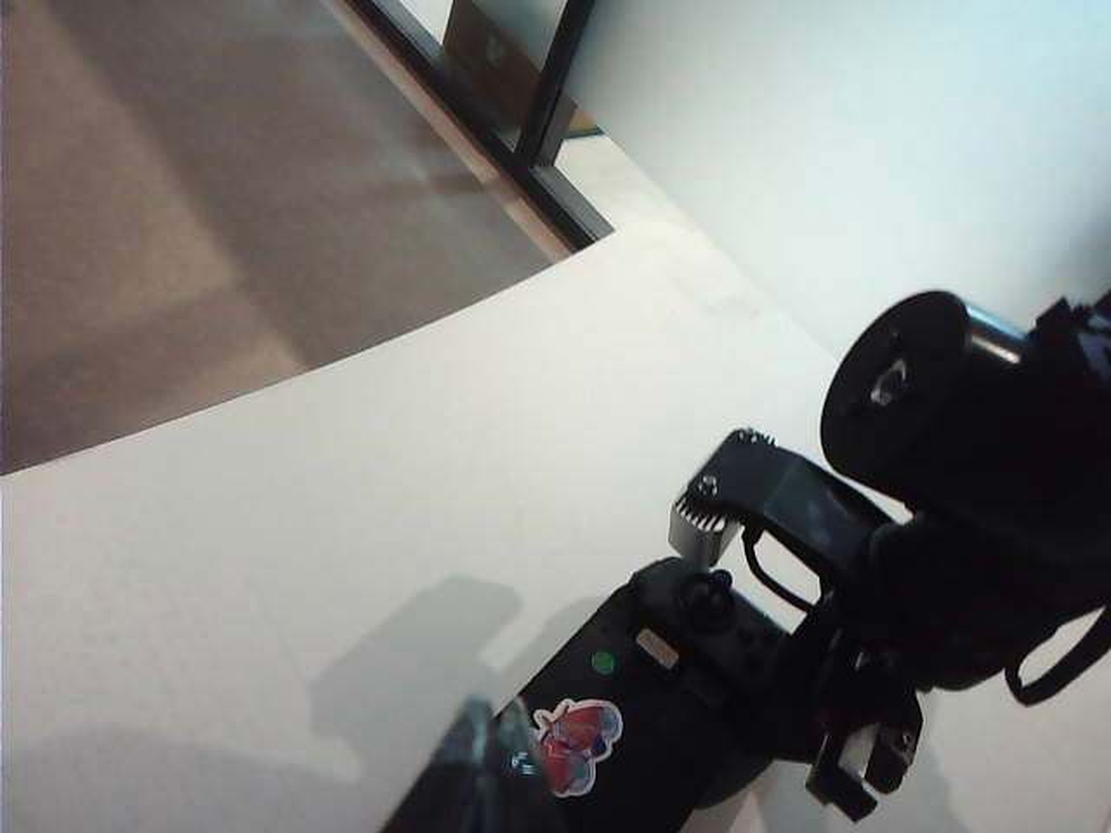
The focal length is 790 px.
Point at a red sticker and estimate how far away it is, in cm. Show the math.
Position in the image: (577, 741)
Endpoints: (577, 701), (577, 795)
Apparent size = 795 - 701 = 94 px
Real size ≈ 3.6 cm
Distance from the camera = focal length * real size / apparent size = 790 * 3.6 / 94 = 30.3 cm
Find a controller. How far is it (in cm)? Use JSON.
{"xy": [644, 728], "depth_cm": 33.0}
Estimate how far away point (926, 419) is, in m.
0.223
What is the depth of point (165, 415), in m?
1.202
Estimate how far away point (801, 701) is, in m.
0.341
